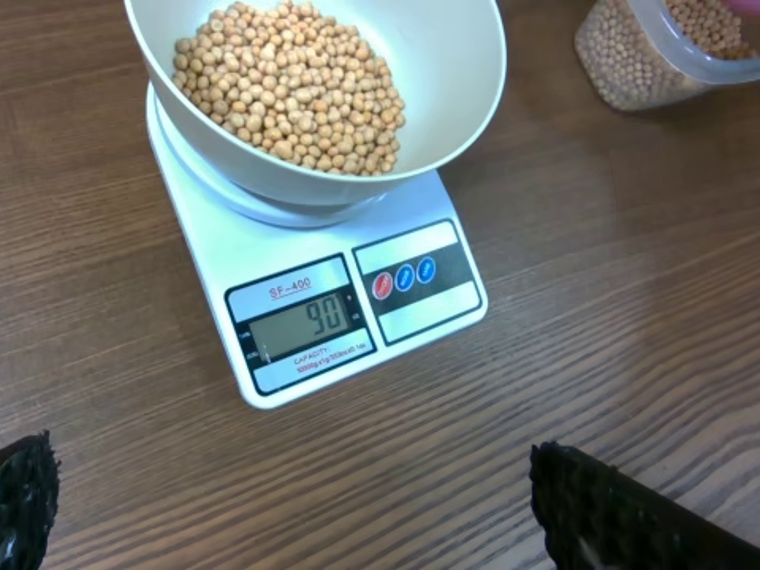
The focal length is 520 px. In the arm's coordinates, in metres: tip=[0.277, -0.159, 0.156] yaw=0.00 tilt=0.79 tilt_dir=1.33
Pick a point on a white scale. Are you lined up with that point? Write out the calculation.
White scale: at (342, 284)
Where the gripper would land if lowered straight down: (224, 455)
Offset right in the picture ~ 0.055 m
Offset up in the picture ~ 0.086 m
Picture right, in the arm's axes = (cos(yaw), sin(yaw)) = (cos(0.00), sin(0.00)) = (1.000, 0.000)
Picture up, in the arm's axes = (-sin(yaw), cos(yaw)) = (0.000, 1.000)
Move = offset right * picture right + offset up * picture up = 0.055 * (1.000, 0.000) + 0.086 * (0.000, 1.000) = (0.055, 0.086) m
Goal = tip + move = (0.277, -0.159) + (0.055, 0.086) = (0.332, -0.073) m
Distance to move = sqrt(0.055**2 + 0.086**2) = 0.102 m
Lined up (within 0.02 m)? 0.102 >= 0.02, so no
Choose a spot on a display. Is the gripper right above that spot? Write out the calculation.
Display: at (314, 319)
Where the gripper would land if lowered straight down: (224, 455)
Offset right in the picture ~ 0.040 m
Offset up in the picture ~ 0.066 m
Picture right, in the arm's axes = (cos(yaw), sin(yaw)) = (cos(0.00), sin(0.00)) = (1.000, 0.000)
Picture up, in the arm's axes = (-sin(yaw), cos(yaw)) = (0.000, 1.000)
Move = offset right * picture right + offset up * picture up = 0.040 * (1.000, 0.000) + 0.066 * (0.000, 1.000) = (0.040, 0.066) m
Goal = tip + move = (0.277, -0.159) + (0.040, 0.066) = (0.317, -0.093) m
Distance to move = sqrt(0.040**2 + 0.066**2) = 0.077 m
Lined up (within 0.02 m)? 0.077 >= 0.02, so no
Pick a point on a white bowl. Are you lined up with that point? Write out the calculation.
White bowl: at (437, 38)
Where the gripper would land if lowered straight down: (224, 455)
Offset right in the picture ~ 0.091 m
Offset up in the picture ~ 0.205 m
Picture right, in the arm's axes = (cos(yaw), sin(yaw)) = (cos(0.00), sin(0.00)) = (1.000, 0.000)
Picture up, in the arm's axes = (-sin(yaw), cos(yaw)) = (0.000, 1.000)
Move = offset right * picture right + offset up * picture up = 0.091 * (1.000, 0.000) + 0.205 * (0.000, 1.000) = (0.091, 0.205) m
Goal = tip + move = (0.277, -0.159) + (0.091, 0.205) = (0.368, 0.046) m
Distance to move = sqrt(0.091**2 + 0.205**2) = 0.224 m
Lined up (within 0.02 m)? 0.224 >= 0.02, so no
